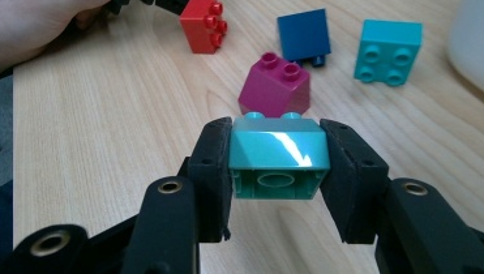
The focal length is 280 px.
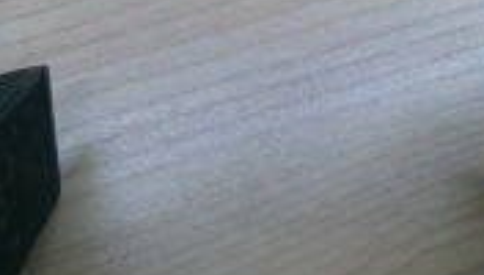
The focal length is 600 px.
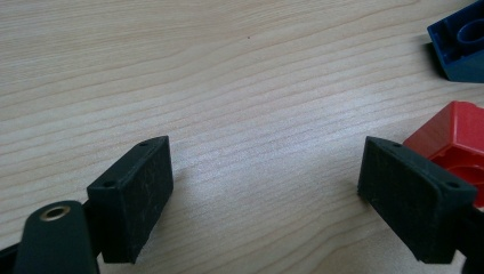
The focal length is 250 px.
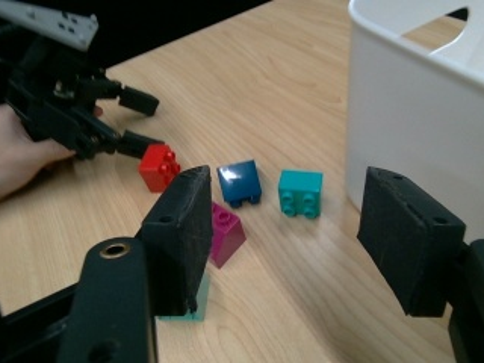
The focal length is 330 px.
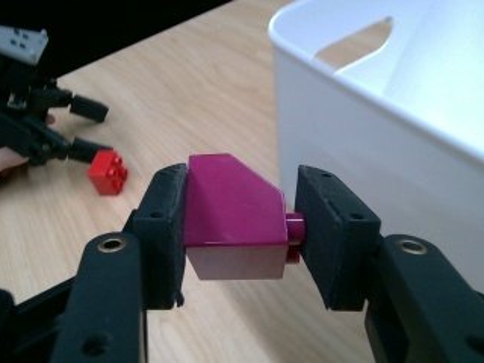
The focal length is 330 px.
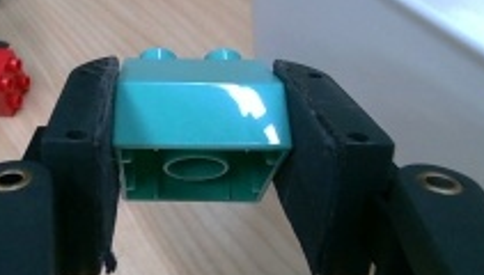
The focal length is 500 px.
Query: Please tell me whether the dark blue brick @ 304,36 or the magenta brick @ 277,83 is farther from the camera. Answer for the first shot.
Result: dark blue brick
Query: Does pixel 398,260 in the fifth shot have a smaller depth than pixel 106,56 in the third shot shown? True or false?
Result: True.
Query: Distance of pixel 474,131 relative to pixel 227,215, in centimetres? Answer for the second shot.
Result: 4.8
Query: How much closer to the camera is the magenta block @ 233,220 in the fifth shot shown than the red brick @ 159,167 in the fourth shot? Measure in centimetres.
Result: 18.6
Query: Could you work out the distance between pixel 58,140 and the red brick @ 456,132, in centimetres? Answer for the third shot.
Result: 15.7
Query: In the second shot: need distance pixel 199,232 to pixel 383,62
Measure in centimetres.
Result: 4.8
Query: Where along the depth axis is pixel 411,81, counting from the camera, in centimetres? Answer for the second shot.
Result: 11.4
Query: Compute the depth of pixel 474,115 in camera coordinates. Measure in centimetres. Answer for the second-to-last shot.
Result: 28.3
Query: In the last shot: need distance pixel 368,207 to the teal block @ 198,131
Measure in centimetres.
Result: 3.2
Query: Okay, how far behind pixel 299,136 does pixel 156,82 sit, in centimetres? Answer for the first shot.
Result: 12.2
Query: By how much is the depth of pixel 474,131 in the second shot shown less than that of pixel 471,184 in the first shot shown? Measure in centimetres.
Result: 2.2
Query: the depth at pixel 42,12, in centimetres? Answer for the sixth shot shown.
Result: 36.1
